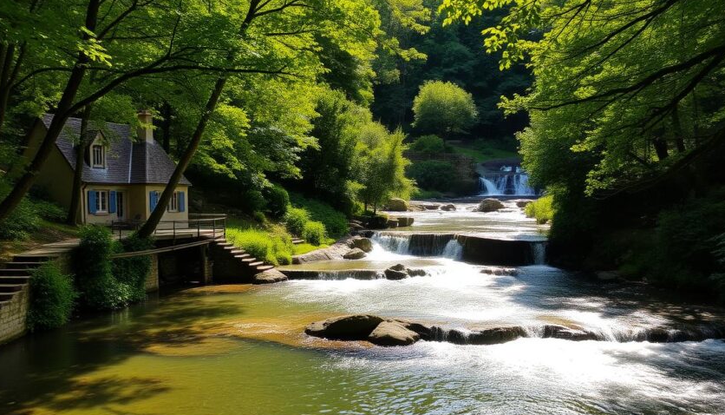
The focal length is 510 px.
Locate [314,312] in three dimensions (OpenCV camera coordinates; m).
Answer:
(-1.43, 3.13, 15.25)

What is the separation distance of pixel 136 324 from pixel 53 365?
358 centimetres

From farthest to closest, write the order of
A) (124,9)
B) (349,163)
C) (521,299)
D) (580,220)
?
(349,163), (580,220), (521,299), (124,9)

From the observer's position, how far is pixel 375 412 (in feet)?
27.5

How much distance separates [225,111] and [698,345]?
15749 mm

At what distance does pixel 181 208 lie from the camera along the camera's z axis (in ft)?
86.6

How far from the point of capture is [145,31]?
545 inches

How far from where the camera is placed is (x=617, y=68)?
1274 cm

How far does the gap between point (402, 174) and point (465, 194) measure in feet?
74.7

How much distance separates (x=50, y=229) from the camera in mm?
18877

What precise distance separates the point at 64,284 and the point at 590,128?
18541mm

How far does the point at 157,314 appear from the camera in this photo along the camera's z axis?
612 inches

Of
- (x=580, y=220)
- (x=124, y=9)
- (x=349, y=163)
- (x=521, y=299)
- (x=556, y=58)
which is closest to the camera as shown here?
(x=556, y=58)

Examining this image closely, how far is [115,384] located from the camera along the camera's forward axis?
31.7ft

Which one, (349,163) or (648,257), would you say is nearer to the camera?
(648,257)

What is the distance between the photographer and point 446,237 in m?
26.4

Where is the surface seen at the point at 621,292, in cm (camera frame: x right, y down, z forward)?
(916, 299, 1766)

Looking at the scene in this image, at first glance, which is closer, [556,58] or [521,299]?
[556,58]

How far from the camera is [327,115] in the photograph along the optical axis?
3333cm

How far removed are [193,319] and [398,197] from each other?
2868 centimetres

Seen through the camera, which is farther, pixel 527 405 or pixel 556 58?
pixel 556 58

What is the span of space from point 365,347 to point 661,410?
6174mm

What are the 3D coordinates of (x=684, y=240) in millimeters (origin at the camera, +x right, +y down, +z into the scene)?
(11000, 1140, 17006)
